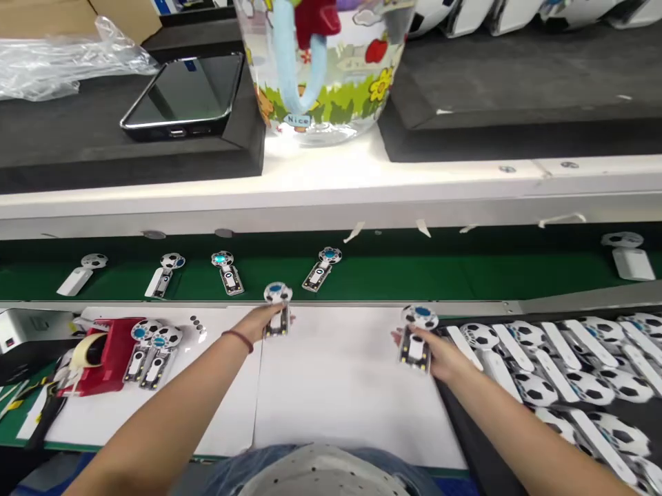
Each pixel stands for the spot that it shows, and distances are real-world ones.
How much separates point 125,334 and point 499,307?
36.72 inches

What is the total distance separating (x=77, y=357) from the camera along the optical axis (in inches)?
14.35

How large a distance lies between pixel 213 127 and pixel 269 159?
0.156 feet

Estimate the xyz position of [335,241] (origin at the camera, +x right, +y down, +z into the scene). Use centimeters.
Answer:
(0.9, -2.6, 65.5)

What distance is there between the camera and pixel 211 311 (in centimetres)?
54.3

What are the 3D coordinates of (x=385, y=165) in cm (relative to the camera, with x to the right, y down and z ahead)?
(3.2, -6.7, 14.3)

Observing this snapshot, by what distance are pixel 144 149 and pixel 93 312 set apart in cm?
77.9

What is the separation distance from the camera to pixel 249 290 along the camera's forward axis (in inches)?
25.67

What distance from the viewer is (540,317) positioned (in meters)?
0.622

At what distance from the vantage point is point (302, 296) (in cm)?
67.5

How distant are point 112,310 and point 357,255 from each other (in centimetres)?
74.2

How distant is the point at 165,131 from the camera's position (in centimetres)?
13.1

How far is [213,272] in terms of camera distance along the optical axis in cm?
63.2

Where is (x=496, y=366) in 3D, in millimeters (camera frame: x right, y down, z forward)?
(324, 317, 506)

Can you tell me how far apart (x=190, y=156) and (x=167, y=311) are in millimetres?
638

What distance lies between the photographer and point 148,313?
0.513 metres

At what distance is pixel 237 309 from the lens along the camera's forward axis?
55.5 cm

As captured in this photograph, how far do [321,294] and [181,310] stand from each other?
0.398m
